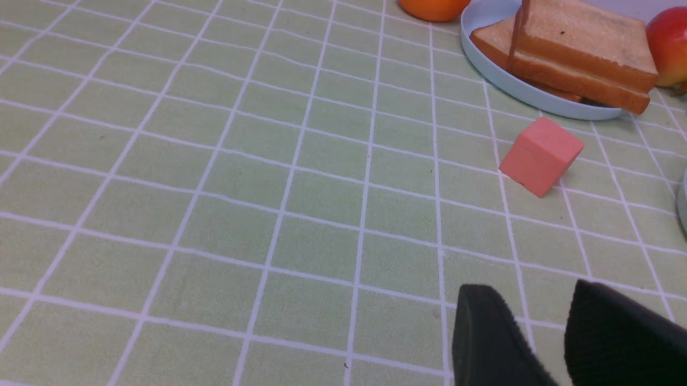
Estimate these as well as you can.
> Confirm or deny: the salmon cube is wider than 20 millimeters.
Yep.
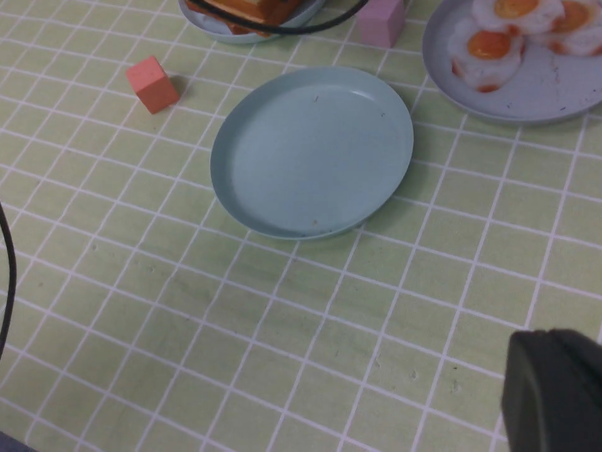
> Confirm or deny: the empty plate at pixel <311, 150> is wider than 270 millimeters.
Nope.
